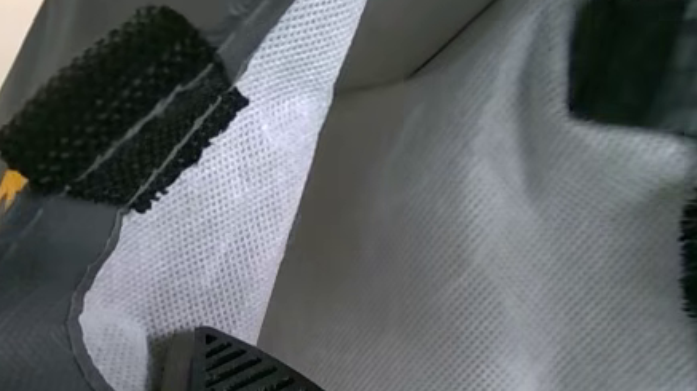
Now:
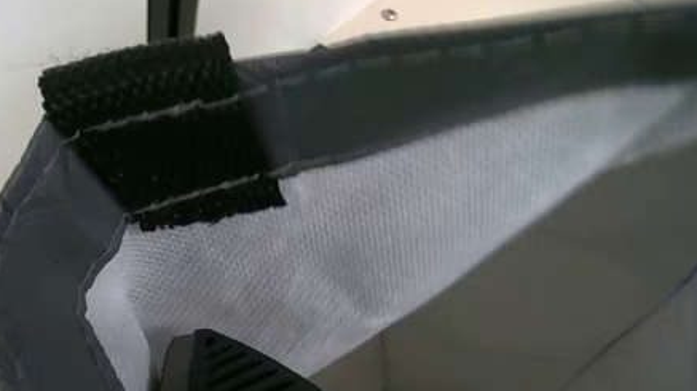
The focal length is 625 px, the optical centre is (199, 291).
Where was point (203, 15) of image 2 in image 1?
out of view
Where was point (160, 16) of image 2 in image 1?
out of view
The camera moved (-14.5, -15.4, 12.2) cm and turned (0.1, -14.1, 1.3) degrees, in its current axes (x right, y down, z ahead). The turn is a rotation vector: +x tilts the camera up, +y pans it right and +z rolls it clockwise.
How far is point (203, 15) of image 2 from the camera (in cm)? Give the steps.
Same point in image 1: out of view, so can't triangulate
Depth by eye ≈ 37.9 cm
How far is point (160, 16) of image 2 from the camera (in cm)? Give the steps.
Same point in image 1: out of view, so can't triangulate
Depth by eye ≈ 34.3 cm
